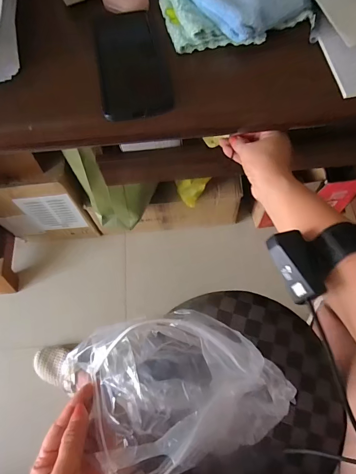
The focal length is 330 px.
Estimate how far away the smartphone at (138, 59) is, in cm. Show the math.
Edge pixels: (127, 13), (140, 118)
Real span across the view ≈ 13.4 cm
Apparent span = √((140 - 127)² + (118 - 13)²) = 106 px
Depth = focal length × real span / apparent span = 330 × 13.4 / 106 = 41.7 cm
